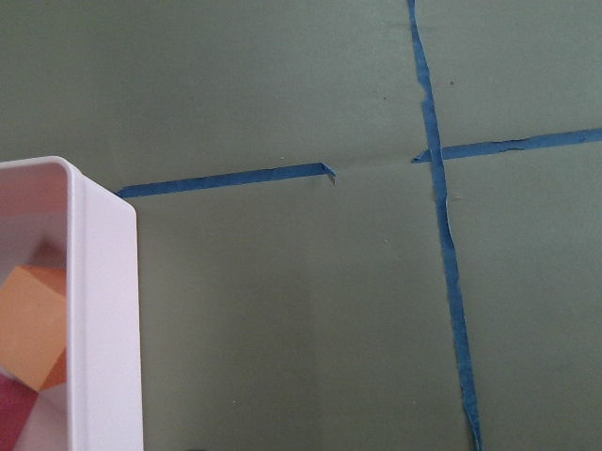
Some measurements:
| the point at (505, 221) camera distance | 33.6 centimetres |
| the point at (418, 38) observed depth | 36.3 centimetres |
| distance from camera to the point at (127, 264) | 33.2 centimetres |
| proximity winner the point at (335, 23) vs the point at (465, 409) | the point at (465, 409) |
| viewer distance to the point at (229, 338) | 34.2 centimetres |
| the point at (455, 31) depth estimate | 36.1 centimetres |
